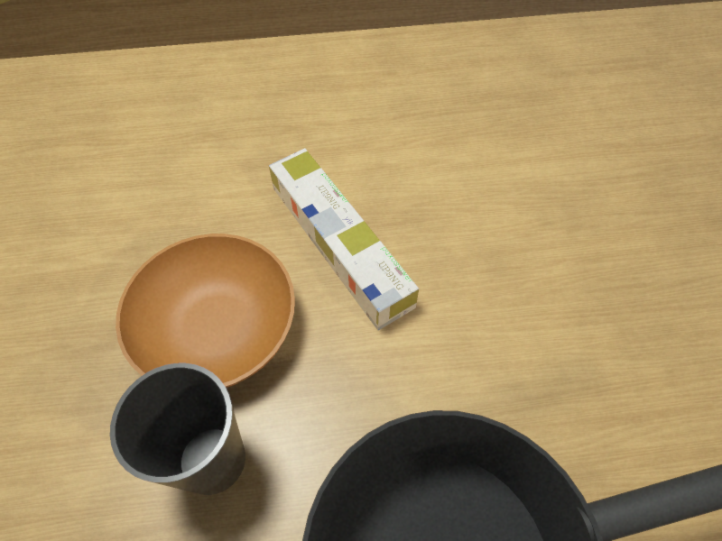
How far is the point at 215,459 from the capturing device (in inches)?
13.08

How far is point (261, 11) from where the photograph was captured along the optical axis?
2.14 metres

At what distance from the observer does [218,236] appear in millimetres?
489

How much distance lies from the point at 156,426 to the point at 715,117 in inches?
25.07

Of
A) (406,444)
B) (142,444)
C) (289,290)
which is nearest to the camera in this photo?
(142,444)

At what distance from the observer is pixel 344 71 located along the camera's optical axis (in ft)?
2.15

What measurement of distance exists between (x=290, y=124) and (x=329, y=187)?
132mm

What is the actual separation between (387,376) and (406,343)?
1.35 inches

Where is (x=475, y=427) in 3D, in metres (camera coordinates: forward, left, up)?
(0.364, -0.074, -0.102)

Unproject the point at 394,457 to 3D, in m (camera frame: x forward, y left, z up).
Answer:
(0.421, -0.025, -0.140)

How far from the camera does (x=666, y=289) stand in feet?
1.66

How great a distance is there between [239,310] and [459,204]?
0.773ft

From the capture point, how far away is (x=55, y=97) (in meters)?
0.63

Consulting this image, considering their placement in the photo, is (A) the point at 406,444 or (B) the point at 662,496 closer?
(B) the point at 662,496

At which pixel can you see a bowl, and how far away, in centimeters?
(207, 307), 49.3 centimeters

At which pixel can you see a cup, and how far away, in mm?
(179, 430), 414 mm

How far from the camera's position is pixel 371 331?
1.593 ft

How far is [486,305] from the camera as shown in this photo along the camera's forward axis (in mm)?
498

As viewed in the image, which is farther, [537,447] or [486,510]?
[486,510]
